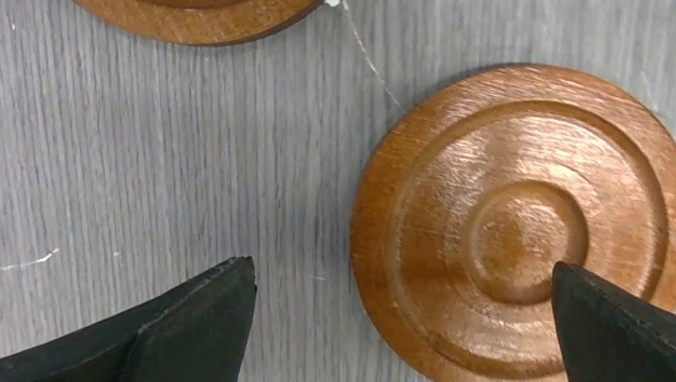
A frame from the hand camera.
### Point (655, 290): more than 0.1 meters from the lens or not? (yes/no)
yes

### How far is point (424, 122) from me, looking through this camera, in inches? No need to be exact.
6 inches

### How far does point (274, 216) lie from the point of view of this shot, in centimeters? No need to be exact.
18 centimeters

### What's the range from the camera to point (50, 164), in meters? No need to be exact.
0.18 meters

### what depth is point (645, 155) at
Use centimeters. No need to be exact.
15 centimeters

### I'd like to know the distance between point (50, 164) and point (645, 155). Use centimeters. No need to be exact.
19 centimeters

